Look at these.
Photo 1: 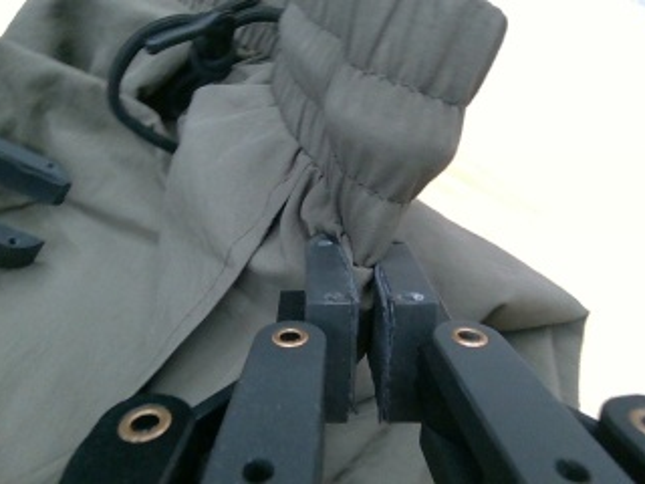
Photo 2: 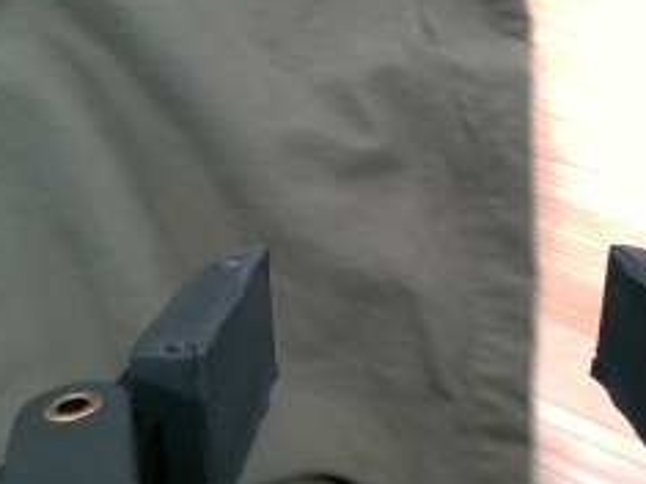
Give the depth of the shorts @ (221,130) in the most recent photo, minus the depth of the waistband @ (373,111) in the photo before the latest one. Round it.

12 cm.

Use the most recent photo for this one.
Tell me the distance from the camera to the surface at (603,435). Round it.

13 cm.

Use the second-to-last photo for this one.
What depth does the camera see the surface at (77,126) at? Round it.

22 cm.

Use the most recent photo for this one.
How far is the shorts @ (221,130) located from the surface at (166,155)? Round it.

2 cm.

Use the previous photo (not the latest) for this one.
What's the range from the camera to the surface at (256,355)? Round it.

7 cm.

